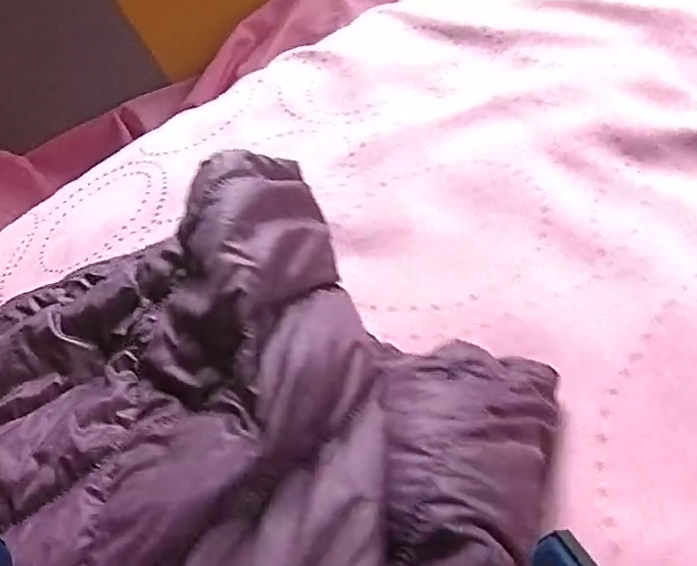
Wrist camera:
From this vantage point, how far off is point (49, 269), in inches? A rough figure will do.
16 in
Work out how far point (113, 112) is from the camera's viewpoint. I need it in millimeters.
970 mm
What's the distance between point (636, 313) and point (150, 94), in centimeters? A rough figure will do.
95 cm
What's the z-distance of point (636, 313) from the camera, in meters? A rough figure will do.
0.20 m
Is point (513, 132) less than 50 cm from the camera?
Yes
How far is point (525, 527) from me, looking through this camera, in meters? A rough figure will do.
0.14 m
